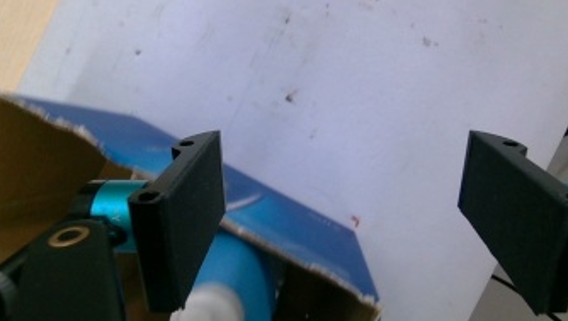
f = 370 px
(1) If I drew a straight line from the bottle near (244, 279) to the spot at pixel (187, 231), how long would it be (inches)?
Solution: Roughly 4.9 in.
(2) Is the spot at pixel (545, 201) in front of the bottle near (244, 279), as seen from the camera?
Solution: Yes.
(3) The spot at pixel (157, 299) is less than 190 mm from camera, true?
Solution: Yes.
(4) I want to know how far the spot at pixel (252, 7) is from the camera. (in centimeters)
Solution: Roughly 35.7 cm.
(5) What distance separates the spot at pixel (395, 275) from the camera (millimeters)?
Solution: Roughly 361 mm.
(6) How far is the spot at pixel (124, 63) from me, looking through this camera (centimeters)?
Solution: Roughly 37.0 cm.
